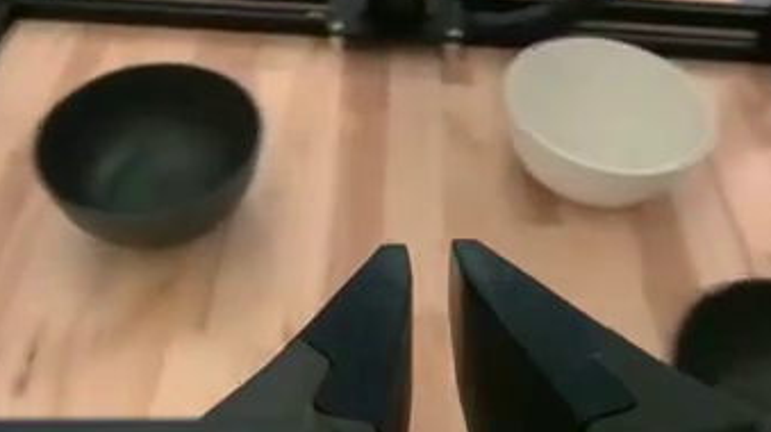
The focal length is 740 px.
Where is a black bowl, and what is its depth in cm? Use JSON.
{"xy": [151, 135], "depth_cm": 54.6}
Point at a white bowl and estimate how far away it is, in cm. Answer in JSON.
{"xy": [610, 114], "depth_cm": 59.0}
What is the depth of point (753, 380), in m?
0.433
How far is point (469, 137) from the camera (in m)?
0.613
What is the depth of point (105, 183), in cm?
52.0
